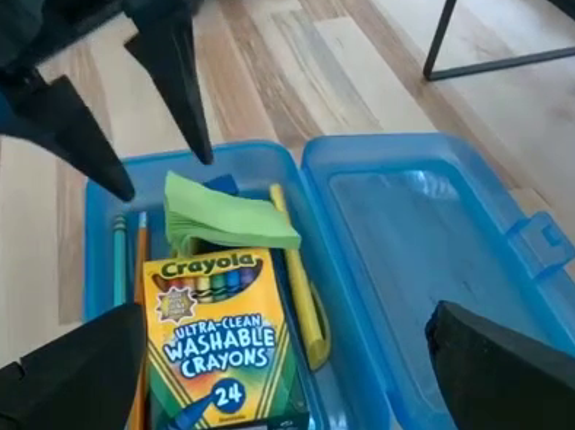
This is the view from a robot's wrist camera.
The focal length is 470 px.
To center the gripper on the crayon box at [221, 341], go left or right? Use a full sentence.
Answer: With the gripper as reference, the crayon box at [221, 341] sits to the left.
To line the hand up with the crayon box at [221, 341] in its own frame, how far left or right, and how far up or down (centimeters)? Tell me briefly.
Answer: Go 2.3 centimeters to the left and 7.4 centimeters down.
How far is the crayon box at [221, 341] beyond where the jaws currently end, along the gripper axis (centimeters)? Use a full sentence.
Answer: The axial distance from the jaws to the crayon box at [221, 341] is 10.8 centimeters.
